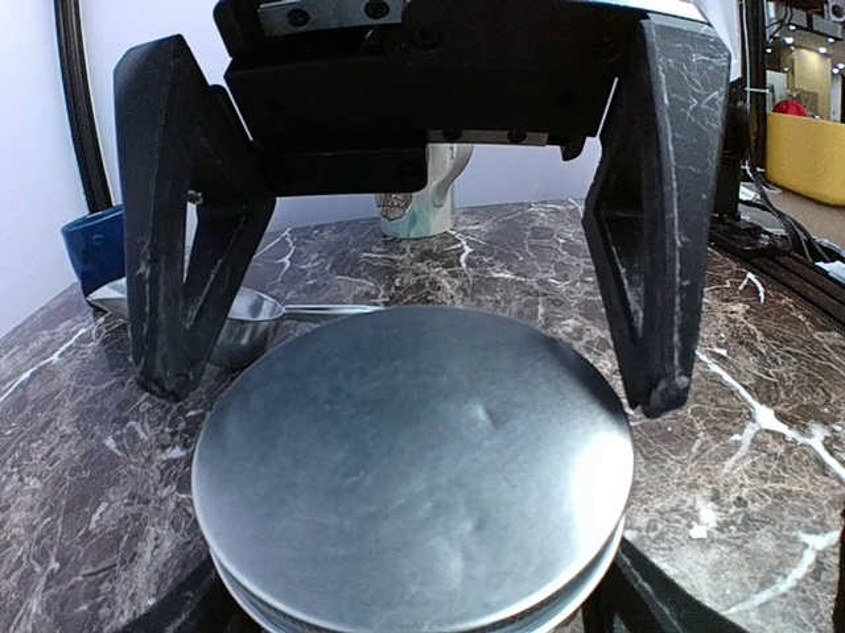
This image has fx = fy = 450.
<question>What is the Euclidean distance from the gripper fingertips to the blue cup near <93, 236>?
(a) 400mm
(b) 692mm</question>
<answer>a</answer>
